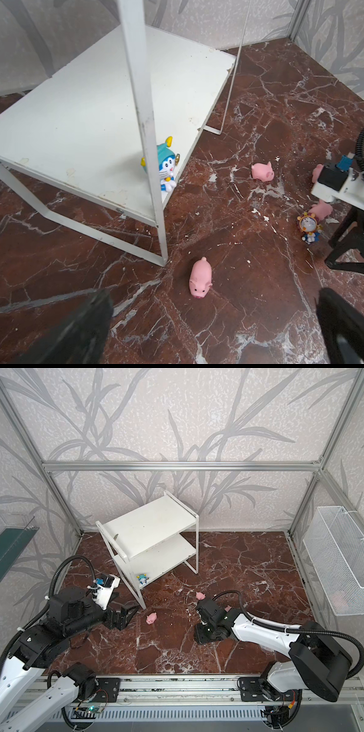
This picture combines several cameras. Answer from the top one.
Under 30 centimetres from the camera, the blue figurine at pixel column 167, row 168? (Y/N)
Y
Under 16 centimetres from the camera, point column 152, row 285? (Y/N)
N
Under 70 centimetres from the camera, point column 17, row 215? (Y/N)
Y
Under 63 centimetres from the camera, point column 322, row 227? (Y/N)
Y
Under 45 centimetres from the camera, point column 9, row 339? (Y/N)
Y
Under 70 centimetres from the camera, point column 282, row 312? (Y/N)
Y
